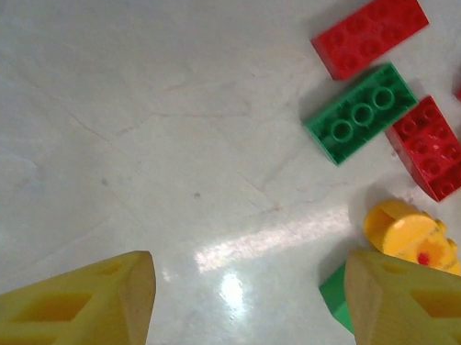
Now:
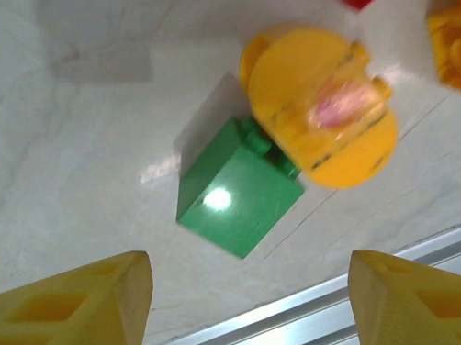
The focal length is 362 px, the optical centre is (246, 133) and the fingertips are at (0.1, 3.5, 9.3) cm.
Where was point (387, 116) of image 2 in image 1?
[457, 263]
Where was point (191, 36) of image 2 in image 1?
[340, 202]
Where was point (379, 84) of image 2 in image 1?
[451, 243]
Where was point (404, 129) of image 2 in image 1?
out of view
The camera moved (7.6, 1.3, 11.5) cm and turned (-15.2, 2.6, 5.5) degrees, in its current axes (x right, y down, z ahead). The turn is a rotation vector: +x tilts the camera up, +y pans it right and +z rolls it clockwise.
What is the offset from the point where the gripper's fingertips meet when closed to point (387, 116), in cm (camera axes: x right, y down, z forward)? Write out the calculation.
In image 1: (457, 263)
Lens distortion: too large to triangulate
Depth by eye ≈ 12.6 cm
Right of the camera = (x - centre x) · depth / focal length = (387 - 246) · 12.6 / 362 = 4.9 cm
Down from the camera = (y - centre y) · depth / focal length = (116 - 133) · 12.6 / 362 = -0.6 cm
Offset = (right, down, depth) - fingertips = (4.9, -0.6, 12.6) - (0.1, 3.5, 9.3) = (4.8, -4.1, 3.3) cm
Between the fingers? no
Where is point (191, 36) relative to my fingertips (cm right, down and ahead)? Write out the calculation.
In image 1: (340, 202)
Lens distortion: small
With the camera's turn undone = (340, 202) rotated by (15.2, -2.6, -5.5) degrees = (323, 97)
Parallax in x = 323 - 191 = 132 px
Pixels from centre = 323 - 246 = 77 px
Depth = (focal length · move right - pixels from centre · move ahead) / parallax = (362 · 7.6 - 77 · 11.5) / 132 = (2751.2 - 885.5) / 132 = 1865.7 / 132 = 14.1 cm
Right of the camera = (x - centre x) · depth / focal length = (191 - 246) · 14.1 / 362 = -2.1 cm
Down from the camera = (y - centre y) · depth / focal length = (36 - 133) · 14.1 / 362 = -3.8 cm
Offset = (right, down, depth) - fingertips = (-2.1, -3.8, 14.1) - (0.1, 3.5, 9.3) = (-2.2, -7.3, 4.8) cm
Between the fingers? no
